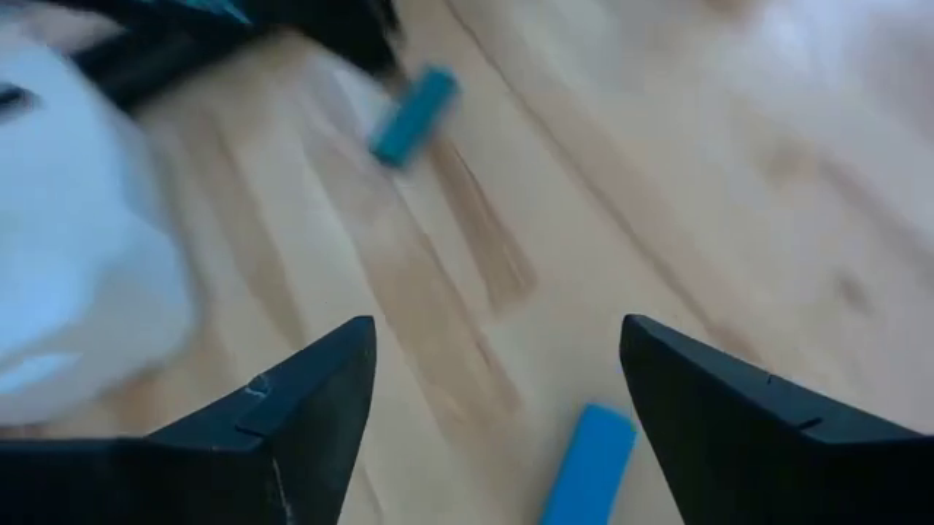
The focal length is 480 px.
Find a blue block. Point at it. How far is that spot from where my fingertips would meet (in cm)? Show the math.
Where the fingertips would meet: at (509, 340), depth ≈ 10.9 cm
Blue block: at (578, 505), depth ≈ 20.8 cm
Forward = object depth - fingertip depth = 20.8 - 10.9 = 9.9 cm
Right of the fingertips ≈ 4.0 cm
Down from the fingertips ≈ 9.0 cm
Straight-line distance = sqrt(forward^2 + right^2 + down^2) = sqrt(9.9^2 + 4.0^2 + 9.0^2) = 14.0 cm
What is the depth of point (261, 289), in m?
0.288
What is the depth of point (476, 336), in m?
0.258
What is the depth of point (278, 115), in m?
0.339
